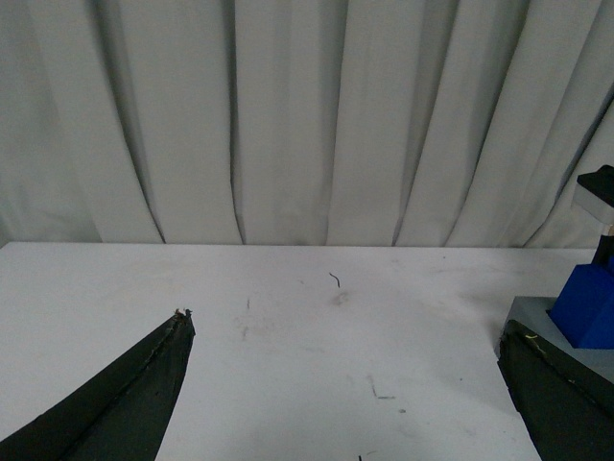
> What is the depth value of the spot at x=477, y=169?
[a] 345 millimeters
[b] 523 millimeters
[b] 523 millimeters
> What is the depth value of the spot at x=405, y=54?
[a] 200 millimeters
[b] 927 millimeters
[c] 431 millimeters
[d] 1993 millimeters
[c] 431 millimeters
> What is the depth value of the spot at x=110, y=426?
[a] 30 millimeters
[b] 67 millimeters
[b] 67 millimeters
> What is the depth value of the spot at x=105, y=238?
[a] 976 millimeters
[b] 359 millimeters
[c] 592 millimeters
[c] 592 millimeters
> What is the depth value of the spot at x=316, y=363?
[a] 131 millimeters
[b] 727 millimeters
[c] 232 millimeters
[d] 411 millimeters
[d] 411 millimeters
